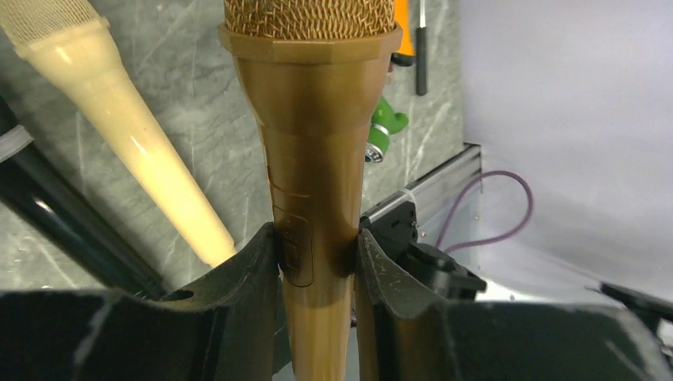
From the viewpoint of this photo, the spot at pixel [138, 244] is 27.0 centimetres away.
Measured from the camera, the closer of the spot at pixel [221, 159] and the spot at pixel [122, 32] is the spot at pixel [122, 32].
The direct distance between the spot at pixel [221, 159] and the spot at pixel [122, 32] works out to 11.4 centimetres.
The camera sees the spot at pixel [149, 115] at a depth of 22.9 centimetres.
